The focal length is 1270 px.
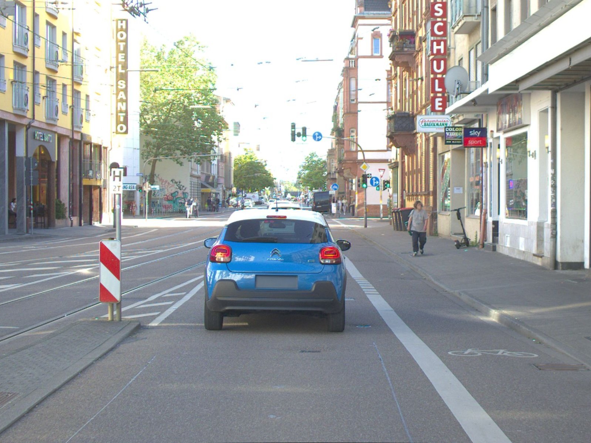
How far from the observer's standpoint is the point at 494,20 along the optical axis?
37.1 metres

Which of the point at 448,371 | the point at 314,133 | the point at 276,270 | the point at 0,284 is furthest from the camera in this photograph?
the point at 314,133

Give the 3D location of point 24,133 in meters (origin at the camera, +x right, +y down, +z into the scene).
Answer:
(-14.15, -4.57, 66.22)

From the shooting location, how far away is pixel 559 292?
2024 centimetres

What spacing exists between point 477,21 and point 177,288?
18.0m

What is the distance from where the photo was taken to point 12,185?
54930 millimetres

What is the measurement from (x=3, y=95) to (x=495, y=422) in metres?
45.2

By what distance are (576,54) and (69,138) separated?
162 feet

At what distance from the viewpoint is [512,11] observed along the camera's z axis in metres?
33.6

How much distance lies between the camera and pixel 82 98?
226 feet

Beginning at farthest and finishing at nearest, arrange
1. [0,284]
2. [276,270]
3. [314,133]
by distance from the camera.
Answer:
1. [314,133]
2. [0,284]
3. [276,270]

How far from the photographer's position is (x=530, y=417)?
29.9ft

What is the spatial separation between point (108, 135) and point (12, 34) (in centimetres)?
2404

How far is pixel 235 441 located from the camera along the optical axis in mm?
8066

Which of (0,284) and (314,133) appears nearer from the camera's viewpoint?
(0,284)

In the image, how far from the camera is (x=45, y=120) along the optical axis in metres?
60.0

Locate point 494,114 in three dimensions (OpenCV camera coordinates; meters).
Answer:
(5.67, -3.04, 36.06)

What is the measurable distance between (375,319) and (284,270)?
10.4ft

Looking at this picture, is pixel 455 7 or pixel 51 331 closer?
pixel 51 331

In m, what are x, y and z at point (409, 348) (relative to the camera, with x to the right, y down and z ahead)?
(1.22, 1.35, 13.51)

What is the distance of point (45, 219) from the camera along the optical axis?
220 ft

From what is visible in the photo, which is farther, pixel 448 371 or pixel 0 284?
pixel 0 284

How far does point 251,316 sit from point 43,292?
712 cm
